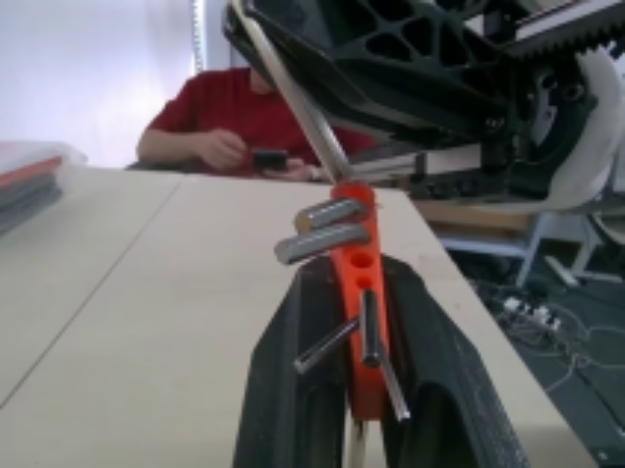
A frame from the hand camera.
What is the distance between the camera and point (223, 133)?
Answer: 89.8 cm
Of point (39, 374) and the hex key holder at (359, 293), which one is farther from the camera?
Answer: point (39, 374)
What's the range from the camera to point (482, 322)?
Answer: 37.4 cm
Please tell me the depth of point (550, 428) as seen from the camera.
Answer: 26.8 cm
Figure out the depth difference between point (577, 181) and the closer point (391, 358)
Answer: 4.8 cm
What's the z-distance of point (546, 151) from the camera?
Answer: 10.6 cm
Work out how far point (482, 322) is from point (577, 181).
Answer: 29.3 cm
